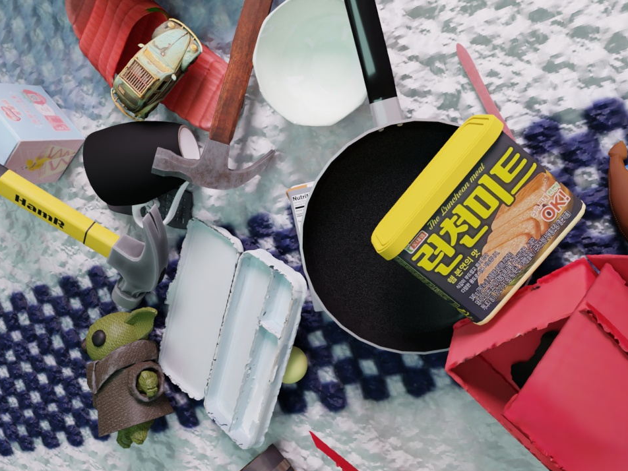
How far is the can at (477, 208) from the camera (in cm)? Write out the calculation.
Opposite edges: (502, 123), (384, 258)
True span across the view: about 14.1 cm
Apparent span = sqrt((502 - 384)^2 + (258 - 123)^2) = 179 px
Focal length: about 610 px
Depth = focal length * true span / apparent span = 610 * 14.1 / 179 = 48.1 cm
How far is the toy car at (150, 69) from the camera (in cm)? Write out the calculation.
Opposite edges: (187, 27), (120, 109)
True span across the view: about 10.4 cm
Apparent span = sqrt((187 - 120)^2 + (109 - 27)^2) = 106 px
Depth = focal length * true span / apparent span = 610 * 10.4 / 106 = 59.8 cm
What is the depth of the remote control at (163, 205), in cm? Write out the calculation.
Opposite edges: (108, 208), (188, 186)
True span across the view: about 9.6 cm
Apparent span = sqrt((188 - 108)^2 + (208 - 186)^2) = 83 px
Depth = focal length * true span / apparent span = 610 * 9.6 / 83 = 70.6 cm
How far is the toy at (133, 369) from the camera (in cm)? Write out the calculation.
Opposite edges: (117, 311), (138, 444)
True span across the view: about 15.6 cm
Apparent span = sqrt((138 - 117)^2 + (444 - 311)^2) = 135 px
Depth = focal length * true span / apparent span = 610 * 15.6 / 135 = 70.5 cm
